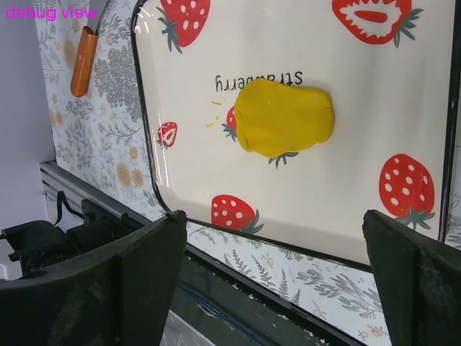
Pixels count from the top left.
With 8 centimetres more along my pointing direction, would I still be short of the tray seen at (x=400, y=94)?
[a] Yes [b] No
[a] Yes
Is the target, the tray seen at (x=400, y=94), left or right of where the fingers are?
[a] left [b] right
[b] right
